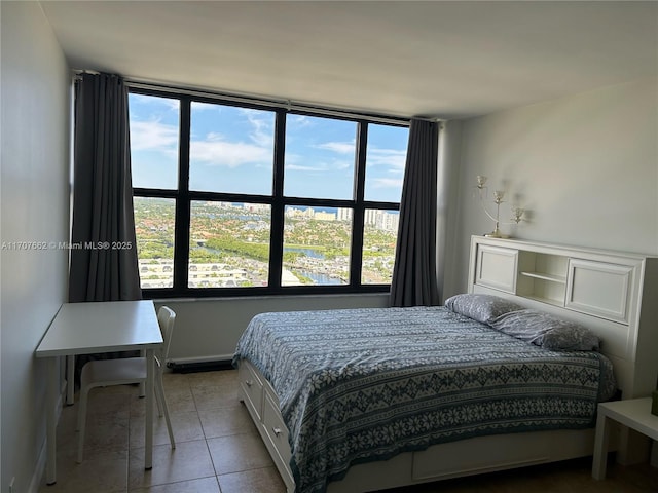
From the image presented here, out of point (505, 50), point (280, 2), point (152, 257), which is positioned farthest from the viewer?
point (152, 257)

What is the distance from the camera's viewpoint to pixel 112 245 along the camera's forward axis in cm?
369

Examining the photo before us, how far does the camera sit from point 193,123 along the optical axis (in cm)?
410

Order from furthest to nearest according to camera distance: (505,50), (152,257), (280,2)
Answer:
(152,257)
(505,50)
(280,2)

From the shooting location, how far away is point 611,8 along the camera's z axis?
2.08 m

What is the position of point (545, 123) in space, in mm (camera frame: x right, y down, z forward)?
(1718, -975, 3795)

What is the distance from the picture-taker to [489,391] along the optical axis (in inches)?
100

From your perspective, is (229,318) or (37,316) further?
(229,318)

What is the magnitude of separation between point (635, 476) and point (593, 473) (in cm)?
27

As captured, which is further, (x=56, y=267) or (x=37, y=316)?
(x=56, y=267)

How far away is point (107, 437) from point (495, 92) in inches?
141

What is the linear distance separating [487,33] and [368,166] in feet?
7.69

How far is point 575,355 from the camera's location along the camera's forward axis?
9.22 ft

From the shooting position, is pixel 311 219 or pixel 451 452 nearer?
pixel 451 452

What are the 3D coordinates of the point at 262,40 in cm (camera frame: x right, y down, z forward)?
(-38, -118, 273)

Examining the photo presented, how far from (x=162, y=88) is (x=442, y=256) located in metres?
3.02

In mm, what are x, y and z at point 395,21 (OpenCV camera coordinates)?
(325, -1107, 2346)

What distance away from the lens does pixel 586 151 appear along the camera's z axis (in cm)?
344

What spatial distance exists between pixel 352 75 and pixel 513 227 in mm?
1917

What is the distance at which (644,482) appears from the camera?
270 cm

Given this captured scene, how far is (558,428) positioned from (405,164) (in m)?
2.71

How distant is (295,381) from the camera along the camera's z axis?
243cm

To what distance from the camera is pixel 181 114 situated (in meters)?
4.04
